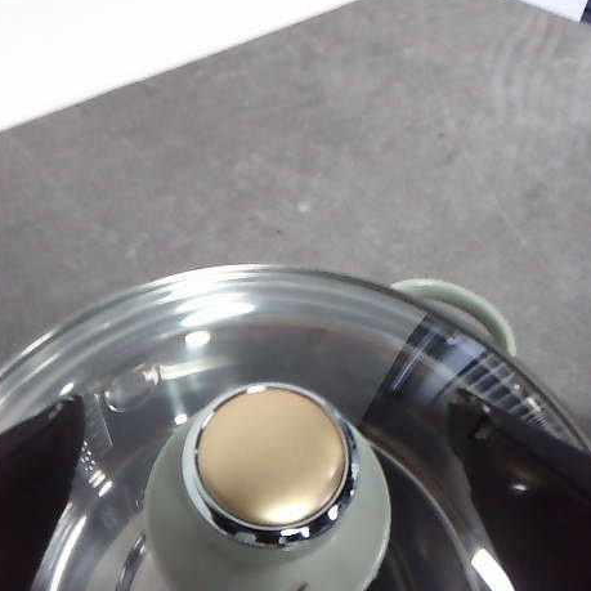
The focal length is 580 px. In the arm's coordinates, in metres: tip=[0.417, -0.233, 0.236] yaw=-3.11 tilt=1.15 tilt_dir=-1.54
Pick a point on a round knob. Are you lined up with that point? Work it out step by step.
Round knob: pixel (269, 464)
Spot straight below the gripper: (268, 473)
Error right in the image ~ 0.000 m
Error up in the image ~ 0.002 m
Image right, in the arm's axes = (cos(yaw), sin(yaw)) = (cos(-3.11), sin(-3.11)) = (-1.000, -0.032)
Image up, in the arm's axes = (-sin(yaw), cos(yaw)) = (0.032, -1.000)
Move = error right * image right + error up * image up = 0.000 * (-1.000, -0.032) + 0.002 * (0.032, -1.000) = (0.000, -0.002) m
Target = tip + move = (0.417, -0.233) + (0.000, -0.002) = (0.417, -0.235) m
Length of the move = sqrt(0.000**2 + (-0.002)**2) = 0.002 m
Lined up (within 0.02 m)? 0.002 < 0.02, so yes
